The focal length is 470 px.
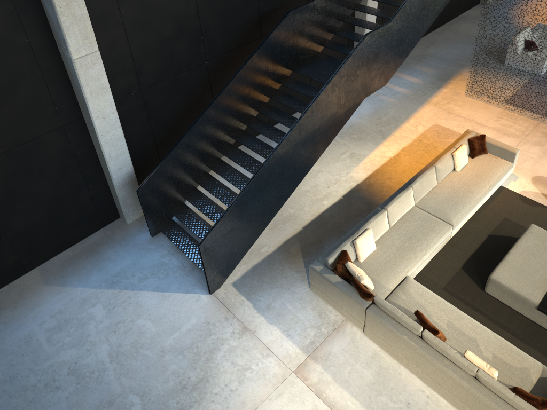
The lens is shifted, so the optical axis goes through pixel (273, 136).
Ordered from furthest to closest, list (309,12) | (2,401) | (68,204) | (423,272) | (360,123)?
(360,123), (309,12), (68,204), (423,272), (2,401)

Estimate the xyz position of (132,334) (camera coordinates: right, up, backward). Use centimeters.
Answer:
(-206, -289, -682)

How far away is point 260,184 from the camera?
7073mm

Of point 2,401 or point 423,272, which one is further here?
point 423,272

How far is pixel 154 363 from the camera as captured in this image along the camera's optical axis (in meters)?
6.45

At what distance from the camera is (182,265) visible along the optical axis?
7805mm

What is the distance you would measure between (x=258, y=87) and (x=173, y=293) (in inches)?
153

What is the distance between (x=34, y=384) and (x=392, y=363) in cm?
481

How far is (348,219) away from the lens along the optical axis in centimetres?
837

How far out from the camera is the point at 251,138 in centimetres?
867

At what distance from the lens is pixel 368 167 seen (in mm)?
9496

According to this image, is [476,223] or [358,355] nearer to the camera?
[358,355]

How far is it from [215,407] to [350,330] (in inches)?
81.6

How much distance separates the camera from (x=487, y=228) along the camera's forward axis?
26.2 ft

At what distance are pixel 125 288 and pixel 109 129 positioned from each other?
2551 millimetres

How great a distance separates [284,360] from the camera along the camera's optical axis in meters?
6.36

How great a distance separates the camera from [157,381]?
624cm

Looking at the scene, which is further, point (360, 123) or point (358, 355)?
point (360, 123)

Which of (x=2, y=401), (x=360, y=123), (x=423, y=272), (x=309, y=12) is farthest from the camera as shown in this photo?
(x=360, y=123)

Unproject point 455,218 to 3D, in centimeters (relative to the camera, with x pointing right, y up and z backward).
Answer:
(301, -135, -772)

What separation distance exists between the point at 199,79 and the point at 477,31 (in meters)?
9.60

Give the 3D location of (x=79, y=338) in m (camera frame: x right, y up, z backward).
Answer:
(-2.83, -2.95, -6.84)

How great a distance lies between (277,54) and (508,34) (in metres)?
8.82
